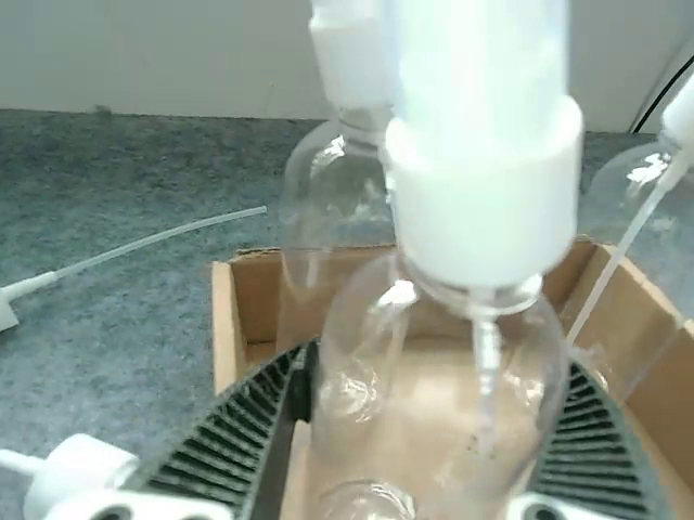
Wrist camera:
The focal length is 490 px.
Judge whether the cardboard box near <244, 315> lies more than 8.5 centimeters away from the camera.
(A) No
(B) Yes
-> (B)
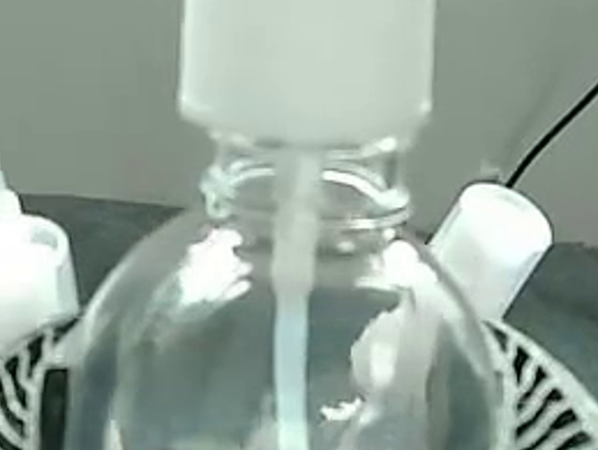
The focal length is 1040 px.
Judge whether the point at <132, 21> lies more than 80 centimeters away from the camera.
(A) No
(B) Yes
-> (A)
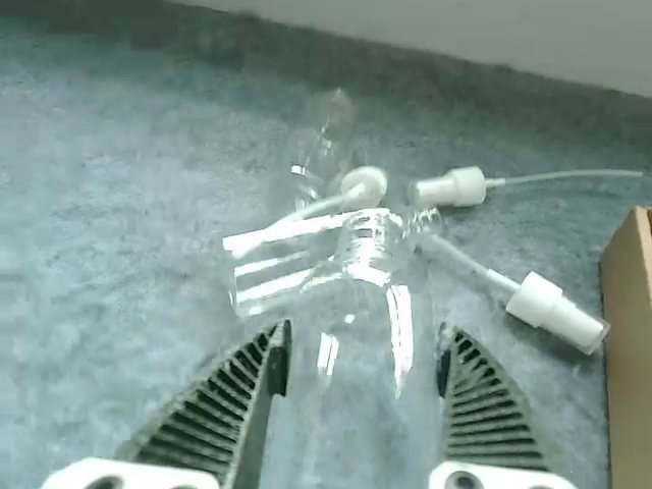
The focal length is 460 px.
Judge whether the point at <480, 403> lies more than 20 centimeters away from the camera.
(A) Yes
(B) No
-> (B)
